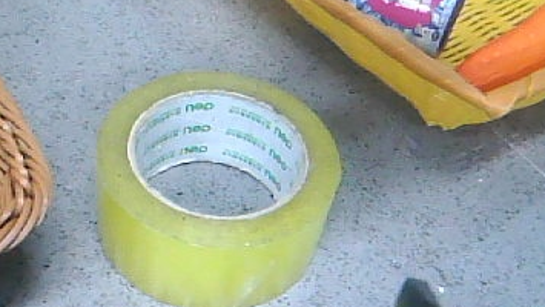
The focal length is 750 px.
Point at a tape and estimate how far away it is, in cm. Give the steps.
Position in the image: (194, 261)
Endpoints: (99, 191), (335, 191)
Size in pixels = 335 - 99 = 236 px
True size ~ 10.2 cm
Distance from the camera = focal length * true size / size in pixels = 750 * 10.2 / 236 = 32.4 cm
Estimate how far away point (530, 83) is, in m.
0.365
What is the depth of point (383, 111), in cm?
44.0
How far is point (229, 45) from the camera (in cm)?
46.7
